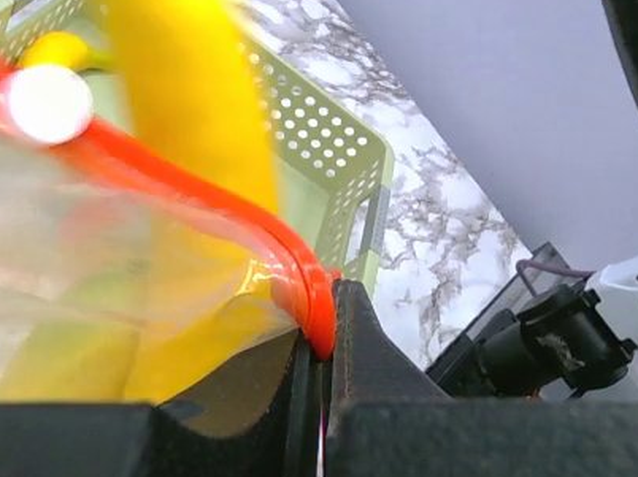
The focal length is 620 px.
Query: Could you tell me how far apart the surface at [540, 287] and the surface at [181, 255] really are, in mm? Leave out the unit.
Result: 707
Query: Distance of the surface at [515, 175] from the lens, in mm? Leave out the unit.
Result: 835
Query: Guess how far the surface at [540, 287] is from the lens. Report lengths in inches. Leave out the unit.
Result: 30.0
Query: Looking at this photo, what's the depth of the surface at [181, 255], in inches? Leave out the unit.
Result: 5.0
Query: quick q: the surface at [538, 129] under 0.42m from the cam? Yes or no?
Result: no
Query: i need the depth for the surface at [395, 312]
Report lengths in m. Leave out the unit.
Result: 0.570
